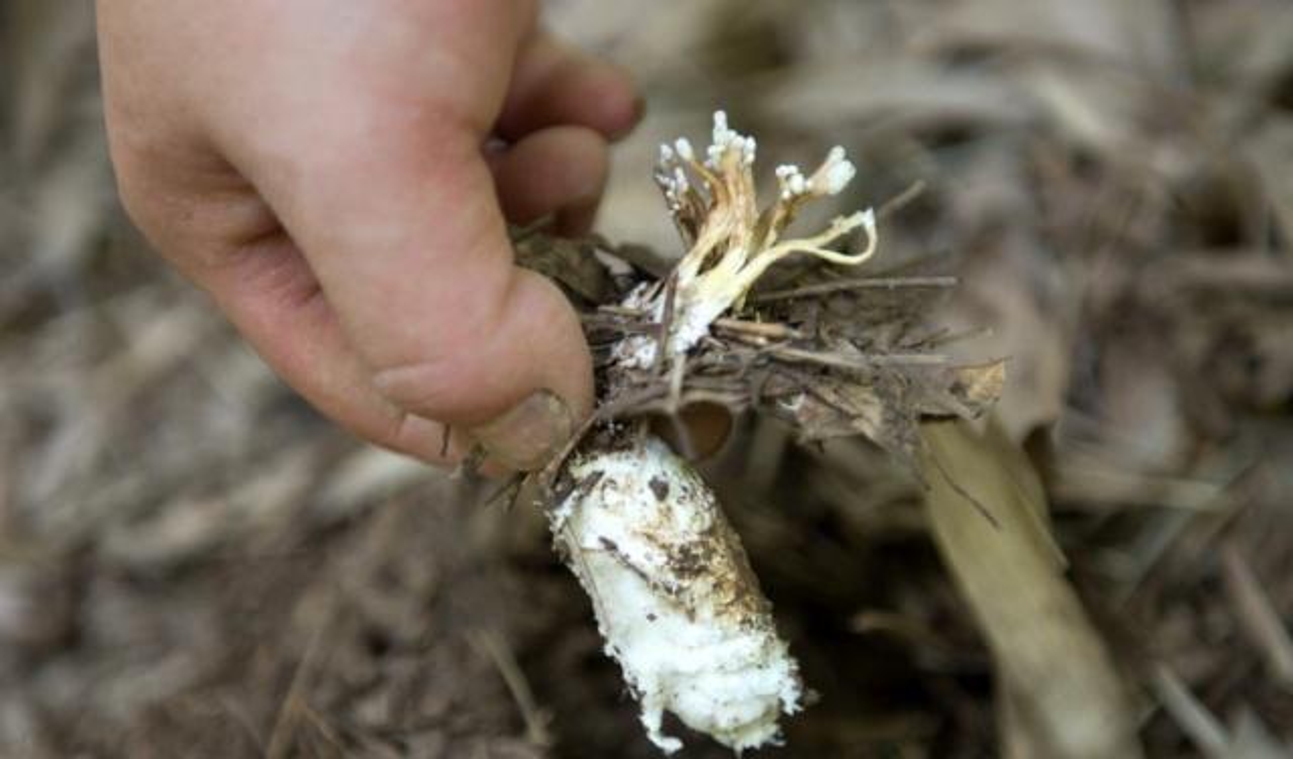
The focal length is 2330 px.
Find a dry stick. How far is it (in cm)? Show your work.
Position in the image: (853, 287)
Opposite edges: (750, 297), (958, 279)
Size in pixels = sqrt((958 - 750)**2 + (297 - 279)**2) = 209 px
Actual size ~ 3.0 cm
Depth = focal length * actual size / size in pixels = 2330 * 3.0 / 209 = 33.4 cm
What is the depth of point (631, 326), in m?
0.32
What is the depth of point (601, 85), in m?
0.38
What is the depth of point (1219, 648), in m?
0.39
